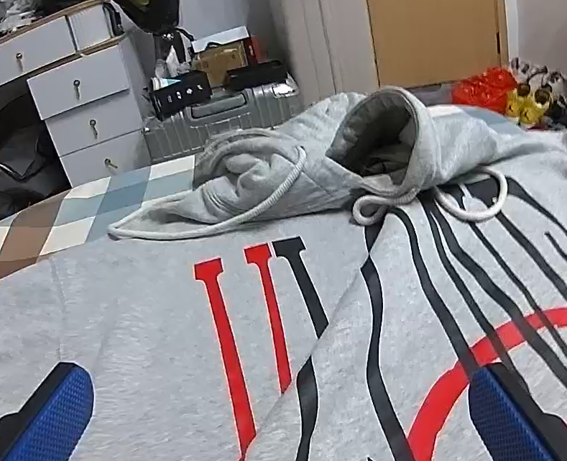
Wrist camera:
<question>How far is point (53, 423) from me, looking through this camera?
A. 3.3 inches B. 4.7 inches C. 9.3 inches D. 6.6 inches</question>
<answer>A. 3.3 inches</answer>
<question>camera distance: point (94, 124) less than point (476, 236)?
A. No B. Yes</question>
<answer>A. No</answer>
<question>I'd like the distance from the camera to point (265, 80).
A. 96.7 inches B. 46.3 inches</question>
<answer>B. 46.3 inches</answer>
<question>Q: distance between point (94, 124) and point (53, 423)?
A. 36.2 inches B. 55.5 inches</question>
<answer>B. 55.5 inches</answer>
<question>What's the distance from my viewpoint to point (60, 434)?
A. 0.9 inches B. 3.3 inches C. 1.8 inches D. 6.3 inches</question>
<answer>B. 3.3 inches</answer>
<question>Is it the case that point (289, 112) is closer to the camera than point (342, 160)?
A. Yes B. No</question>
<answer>B. No</answer>
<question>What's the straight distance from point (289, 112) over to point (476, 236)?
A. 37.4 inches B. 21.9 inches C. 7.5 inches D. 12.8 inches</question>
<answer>A. 37.4 inches</answer>
